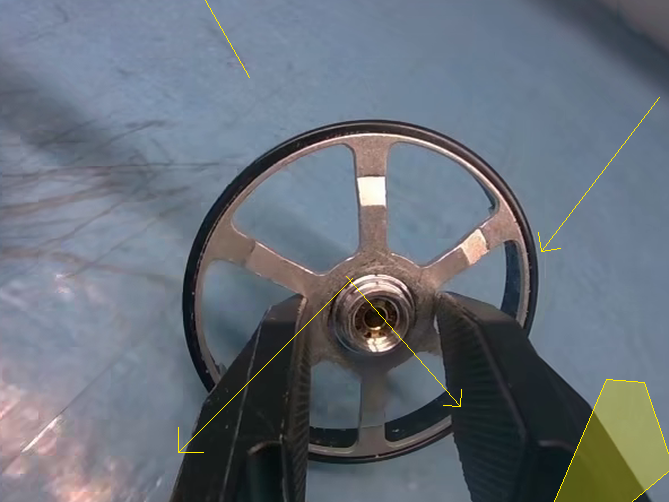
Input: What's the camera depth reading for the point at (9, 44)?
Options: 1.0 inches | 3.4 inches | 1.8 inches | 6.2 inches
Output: 6.2 inches
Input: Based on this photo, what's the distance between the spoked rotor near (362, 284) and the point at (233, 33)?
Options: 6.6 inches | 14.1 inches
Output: 6.6 inches
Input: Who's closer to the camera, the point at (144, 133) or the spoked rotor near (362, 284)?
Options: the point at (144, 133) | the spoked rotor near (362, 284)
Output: the spoked rotor near (362, 284)
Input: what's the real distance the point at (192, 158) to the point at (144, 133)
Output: 0.8 inches
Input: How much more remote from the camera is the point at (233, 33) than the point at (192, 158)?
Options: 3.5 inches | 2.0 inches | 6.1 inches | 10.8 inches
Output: 2.0 inches
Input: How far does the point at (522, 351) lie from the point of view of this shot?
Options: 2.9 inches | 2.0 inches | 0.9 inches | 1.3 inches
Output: 2.9 inches
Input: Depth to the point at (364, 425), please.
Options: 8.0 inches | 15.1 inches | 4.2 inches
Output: 4.2 inches
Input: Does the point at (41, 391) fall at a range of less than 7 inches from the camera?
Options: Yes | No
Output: Yes
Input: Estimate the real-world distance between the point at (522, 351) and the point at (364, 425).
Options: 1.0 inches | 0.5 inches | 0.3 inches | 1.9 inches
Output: 1.9 inches
